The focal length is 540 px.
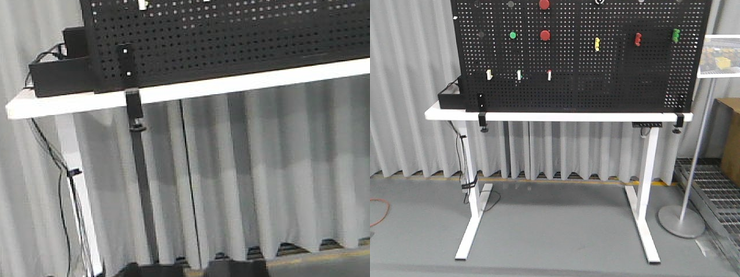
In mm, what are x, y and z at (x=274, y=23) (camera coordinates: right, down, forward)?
(181, -233, 1106)

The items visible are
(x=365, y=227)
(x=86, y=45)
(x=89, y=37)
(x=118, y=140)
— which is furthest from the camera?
(x=365, y=227)

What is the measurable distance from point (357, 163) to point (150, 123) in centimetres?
76.5

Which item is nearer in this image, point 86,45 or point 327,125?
point 86,45

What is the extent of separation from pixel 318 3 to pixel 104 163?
1033 mm

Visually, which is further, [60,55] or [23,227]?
[23,227]

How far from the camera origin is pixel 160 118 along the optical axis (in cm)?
183.9

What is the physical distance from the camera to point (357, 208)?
1995 millimetres

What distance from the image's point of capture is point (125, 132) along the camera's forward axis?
184.2 cm

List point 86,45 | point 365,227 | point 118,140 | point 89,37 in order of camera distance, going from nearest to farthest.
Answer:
point 89,37 < point 86,45 < point 118,140 < point 365,227

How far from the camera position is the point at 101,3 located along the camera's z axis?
1.076 meters

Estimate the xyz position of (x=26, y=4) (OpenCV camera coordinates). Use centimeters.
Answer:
(-51.3, -43.3, 179.4)

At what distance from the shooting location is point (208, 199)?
193.4cm

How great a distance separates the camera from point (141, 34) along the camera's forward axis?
109.5cm

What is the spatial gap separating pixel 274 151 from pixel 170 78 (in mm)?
885

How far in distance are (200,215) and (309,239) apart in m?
0.423

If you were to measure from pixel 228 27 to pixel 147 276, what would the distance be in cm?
102.6

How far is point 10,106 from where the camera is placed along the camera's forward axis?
1.110m

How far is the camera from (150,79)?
1.119m

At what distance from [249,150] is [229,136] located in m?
0.100

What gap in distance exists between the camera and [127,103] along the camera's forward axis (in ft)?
3.582

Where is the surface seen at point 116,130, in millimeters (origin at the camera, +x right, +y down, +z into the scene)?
(-234, -29, 1855)
